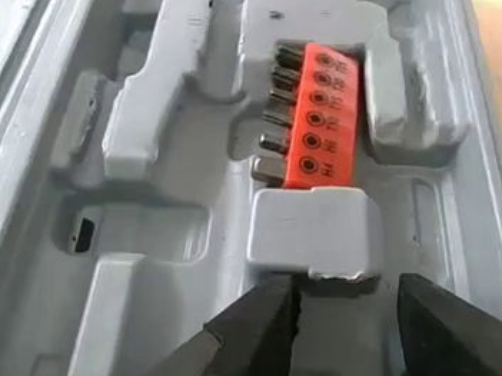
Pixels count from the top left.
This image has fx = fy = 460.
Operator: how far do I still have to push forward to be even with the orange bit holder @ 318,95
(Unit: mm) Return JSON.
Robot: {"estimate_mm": 38}
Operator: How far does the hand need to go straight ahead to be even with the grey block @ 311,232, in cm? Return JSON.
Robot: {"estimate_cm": 1.0}
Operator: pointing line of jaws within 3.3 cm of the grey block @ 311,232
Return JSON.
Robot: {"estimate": true}
